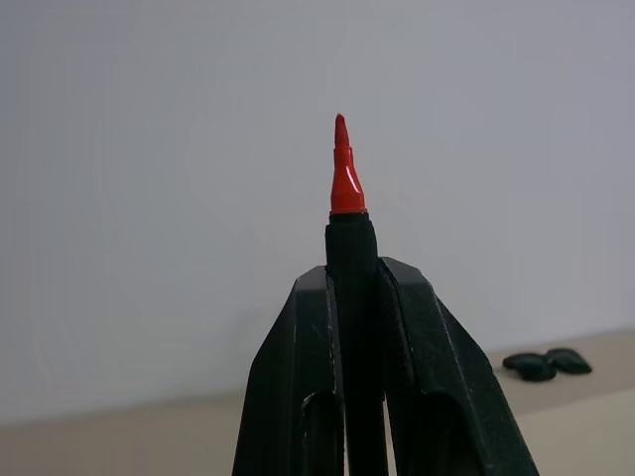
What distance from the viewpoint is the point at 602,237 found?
32.01 inches

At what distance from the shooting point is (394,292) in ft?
0.251

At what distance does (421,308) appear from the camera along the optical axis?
7.0cm

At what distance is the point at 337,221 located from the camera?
9.3cm

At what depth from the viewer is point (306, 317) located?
2.76 inches

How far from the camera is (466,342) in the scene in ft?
0.216

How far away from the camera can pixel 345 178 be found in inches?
3.82

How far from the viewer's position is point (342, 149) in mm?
103

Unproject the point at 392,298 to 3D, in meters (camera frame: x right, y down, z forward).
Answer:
(0.015, 0.011, 0.076)

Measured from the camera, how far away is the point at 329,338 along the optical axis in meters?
0.066

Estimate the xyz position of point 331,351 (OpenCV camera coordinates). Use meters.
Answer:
(0.003, 0.018, 0.064)

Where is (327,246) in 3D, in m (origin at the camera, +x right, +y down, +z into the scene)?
(0.003, 0.001, 0.092)
